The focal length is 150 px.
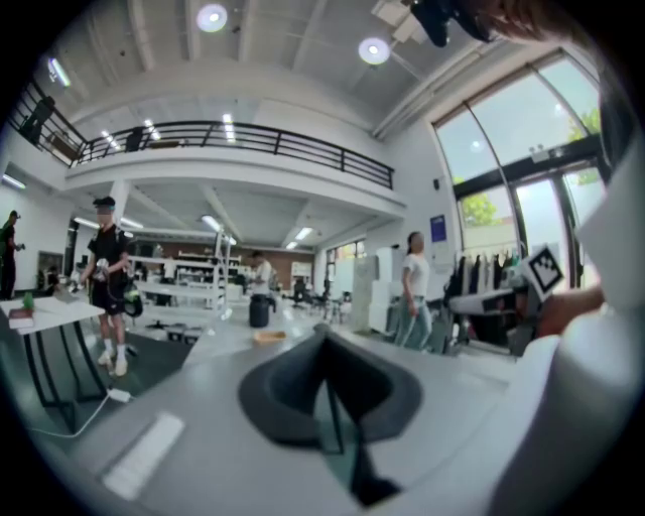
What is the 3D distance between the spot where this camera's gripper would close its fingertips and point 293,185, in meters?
2.35

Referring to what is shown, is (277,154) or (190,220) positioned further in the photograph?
(190,220)

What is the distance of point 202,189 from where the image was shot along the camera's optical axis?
2.13 metres

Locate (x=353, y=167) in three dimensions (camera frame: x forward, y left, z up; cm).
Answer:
(277.7, -60.9, 184.8)

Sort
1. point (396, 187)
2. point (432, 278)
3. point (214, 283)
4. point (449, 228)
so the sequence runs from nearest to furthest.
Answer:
1. point (214, 283)
2. point (449, 228)
3. point (432, 278)
4. point (396, 187)

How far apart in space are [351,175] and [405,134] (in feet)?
7.20

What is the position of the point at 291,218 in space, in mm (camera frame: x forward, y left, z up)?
(3962, 844, 1097)

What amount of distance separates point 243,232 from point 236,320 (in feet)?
16.58

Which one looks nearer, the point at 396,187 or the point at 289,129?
the point at 289,129

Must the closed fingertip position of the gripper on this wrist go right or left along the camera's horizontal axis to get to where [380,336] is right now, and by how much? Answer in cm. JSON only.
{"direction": "right", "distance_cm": 102.2}

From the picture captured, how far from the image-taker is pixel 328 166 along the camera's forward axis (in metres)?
2.61

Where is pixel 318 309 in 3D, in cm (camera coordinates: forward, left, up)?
(529.5, 14.9, -184.1)

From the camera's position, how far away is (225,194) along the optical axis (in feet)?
8.67

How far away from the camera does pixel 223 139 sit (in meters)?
1.90

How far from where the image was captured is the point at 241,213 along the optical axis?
3587 mm

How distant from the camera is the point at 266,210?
3479 millimetres

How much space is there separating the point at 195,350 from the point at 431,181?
3.70 m

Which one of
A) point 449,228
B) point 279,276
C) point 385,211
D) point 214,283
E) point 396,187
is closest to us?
point 214,283

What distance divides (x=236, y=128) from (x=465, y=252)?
14.707 feet

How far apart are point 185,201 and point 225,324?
3539mm

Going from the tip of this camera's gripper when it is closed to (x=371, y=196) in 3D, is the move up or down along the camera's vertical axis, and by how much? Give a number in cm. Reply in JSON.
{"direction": "up", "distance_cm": 122.6}

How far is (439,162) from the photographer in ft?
6.95

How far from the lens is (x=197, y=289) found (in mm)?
1996

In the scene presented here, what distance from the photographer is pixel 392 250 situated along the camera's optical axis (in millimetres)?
2845

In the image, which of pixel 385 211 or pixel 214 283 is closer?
pixel 214 283

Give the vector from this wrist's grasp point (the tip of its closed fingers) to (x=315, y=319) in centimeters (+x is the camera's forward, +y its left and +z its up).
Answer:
(413.0, 21.7, -173.3)

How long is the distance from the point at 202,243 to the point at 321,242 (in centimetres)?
515.5
